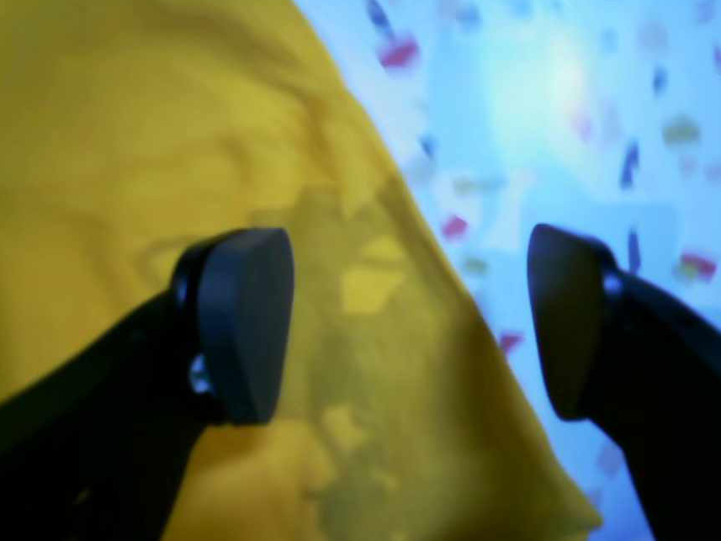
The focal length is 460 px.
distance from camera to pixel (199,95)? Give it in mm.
161 millimetres
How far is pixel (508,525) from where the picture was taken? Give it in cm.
14.1 centimetres
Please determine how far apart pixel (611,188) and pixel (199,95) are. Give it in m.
0.142 metres
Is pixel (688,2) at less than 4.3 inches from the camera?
no
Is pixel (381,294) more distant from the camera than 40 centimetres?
no
